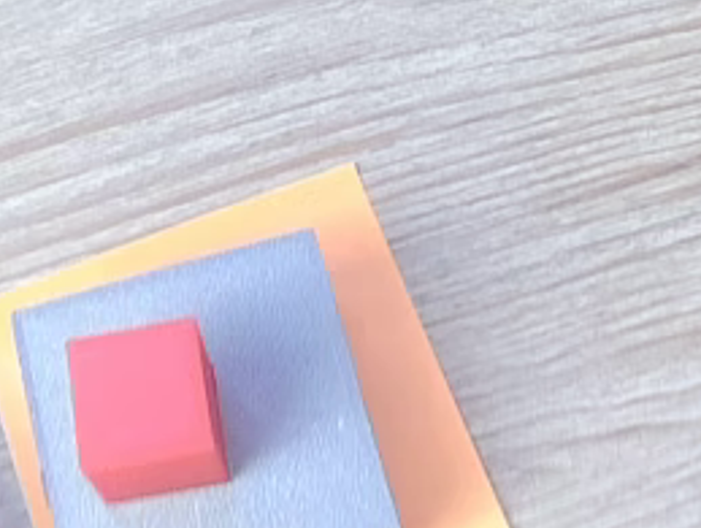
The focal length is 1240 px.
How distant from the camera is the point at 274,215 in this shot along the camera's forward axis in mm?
397

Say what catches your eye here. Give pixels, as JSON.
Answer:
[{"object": "wide flat grey block", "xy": [220, 431]}, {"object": "tiny red cube", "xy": [144, 407]}, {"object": "orange paper square", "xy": [428, 502]}]

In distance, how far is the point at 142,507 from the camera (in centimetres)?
31.7

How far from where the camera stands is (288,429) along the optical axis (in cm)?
32.3

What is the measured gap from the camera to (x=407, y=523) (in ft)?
1.148
